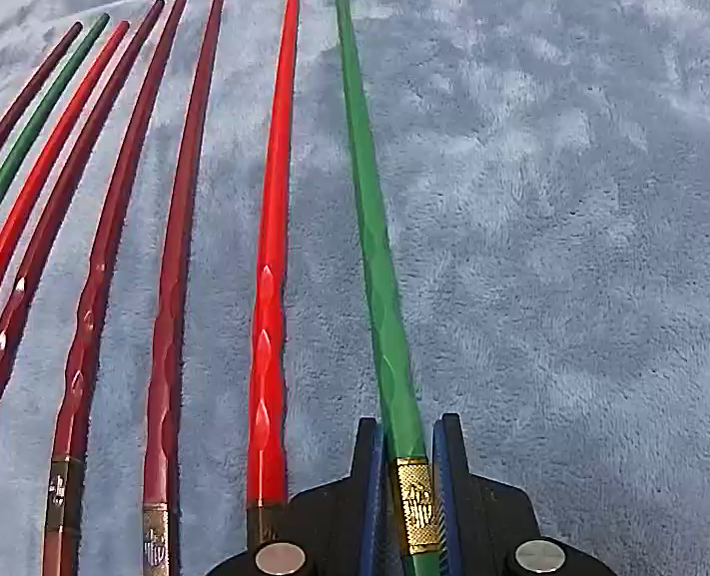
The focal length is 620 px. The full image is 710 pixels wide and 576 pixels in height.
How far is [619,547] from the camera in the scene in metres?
0.12

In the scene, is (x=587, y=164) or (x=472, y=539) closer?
(x=472, y=539)

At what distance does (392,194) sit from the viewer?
6.77 inches

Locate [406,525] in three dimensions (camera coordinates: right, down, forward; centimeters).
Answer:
(1.0, 4.7, 11.6)

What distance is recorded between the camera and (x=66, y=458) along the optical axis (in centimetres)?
14.3

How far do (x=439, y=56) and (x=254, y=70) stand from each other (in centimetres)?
6.6

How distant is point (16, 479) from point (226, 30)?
0.579ft

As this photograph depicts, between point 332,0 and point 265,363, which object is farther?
point 332,0

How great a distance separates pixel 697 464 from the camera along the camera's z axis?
121mm

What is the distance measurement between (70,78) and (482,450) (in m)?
0.22

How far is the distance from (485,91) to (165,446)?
0.461 ft

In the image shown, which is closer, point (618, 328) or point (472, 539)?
point (472, 539)

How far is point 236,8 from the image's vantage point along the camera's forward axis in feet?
0.76

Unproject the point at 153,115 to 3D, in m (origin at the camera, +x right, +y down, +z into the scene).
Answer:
(-0.073, -0.061, 0.207)

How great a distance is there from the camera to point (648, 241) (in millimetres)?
151

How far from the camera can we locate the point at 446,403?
0.457 feet

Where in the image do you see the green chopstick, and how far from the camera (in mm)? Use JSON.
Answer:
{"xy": [371, 235], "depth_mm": 164}

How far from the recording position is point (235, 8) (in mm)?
232
